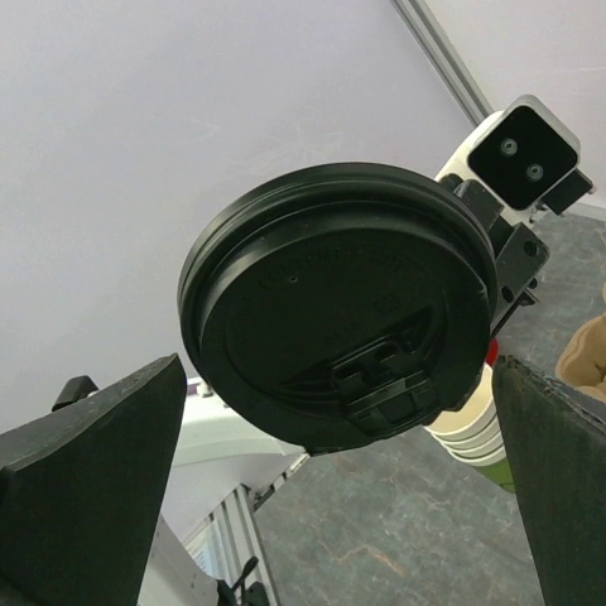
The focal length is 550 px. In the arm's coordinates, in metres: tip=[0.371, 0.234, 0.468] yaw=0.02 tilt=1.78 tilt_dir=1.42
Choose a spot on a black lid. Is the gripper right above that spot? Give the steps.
Black lid: at (336, 283)
Where the gripper would land: (337, 366)
Offset right in the picture ≈ 0.016 m
Offset up in the picture ≈ 0.001 m
Picture right, in the arm's axes = (cos(yaw), sin(yaw)) = (cos(0.02), sin(0.02)) = (1.000, 0.020)
Picture up, in the arm's axes = (-sin(yaw), cos(yaw)) = (-0.020, 1.000)
Move = offset right × picture right + offset up × picture up = 0.016 × (1.000, 0.020) + 0.001 × (-0.020, 1.000) = (0.016, 0.001) m
Goal = tip + move = (0.371, 0.234) + (0.016, 0.001) = (0.387, 0.235) m
Length of the move = √(0.016² + 0.001²) = 0.016 m
Lined up (within 0.02 m)? 0.016 < 0.02, so yes
